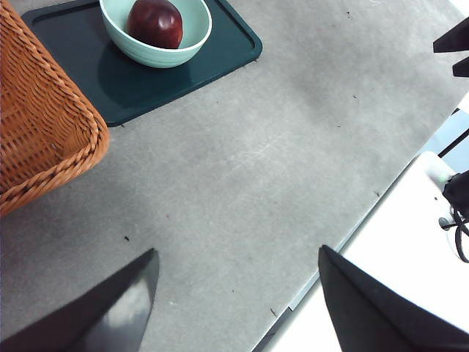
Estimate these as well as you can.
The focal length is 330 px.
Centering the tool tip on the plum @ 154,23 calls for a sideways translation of 91 mm to the left.
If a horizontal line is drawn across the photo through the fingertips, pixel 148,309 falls below it.
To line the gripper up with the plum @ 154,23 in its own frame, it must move 99 mm up.
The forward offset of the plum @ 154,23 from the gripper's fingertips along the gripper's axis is 284 mm.
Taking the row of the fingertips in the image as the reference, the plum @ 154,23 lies above it.
